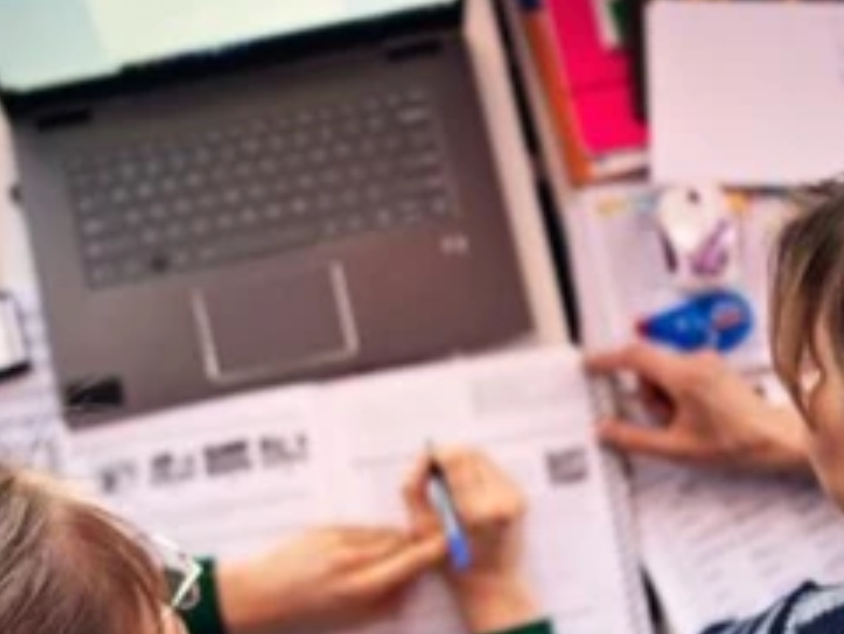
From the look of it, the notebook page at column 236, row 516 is 1.42 m from the camera.
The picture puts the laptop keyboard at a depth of 1.48 m.
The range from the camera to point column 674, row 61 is 1.52 m.
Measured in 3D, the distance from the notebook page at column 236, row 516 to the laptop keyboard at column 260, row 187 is 0.25 m.
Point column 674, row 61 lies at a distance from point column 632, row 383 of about 0.26 m.
